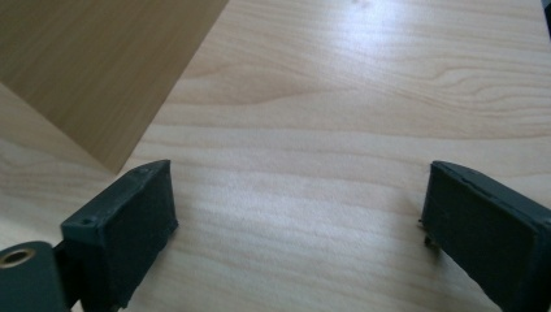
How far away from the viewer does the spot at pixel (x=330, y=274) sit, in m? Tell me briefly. About 0.091 m.
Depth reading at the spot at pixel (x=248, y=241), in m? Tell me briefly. 0.096 m from the camera.
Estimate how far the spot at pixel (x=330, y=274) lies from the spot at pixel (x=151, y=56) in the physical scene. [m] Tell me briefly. Around 0.103 m, point to point.
